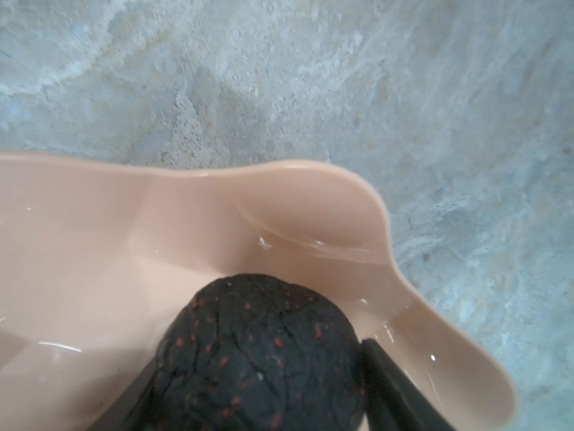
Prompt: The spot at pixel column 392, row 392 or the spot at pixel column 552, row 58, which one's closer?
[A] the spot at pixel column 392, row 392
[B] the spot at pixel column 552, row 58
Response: A

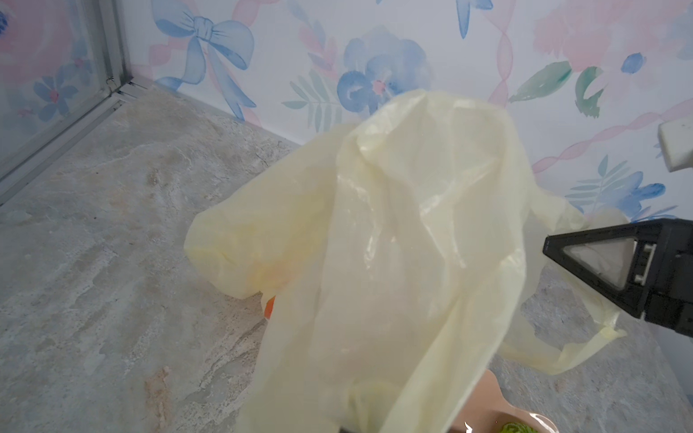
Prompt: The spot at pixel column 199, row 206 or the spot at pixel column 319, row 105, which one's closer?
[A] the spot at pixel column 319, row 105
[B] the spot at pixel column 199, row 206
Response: B

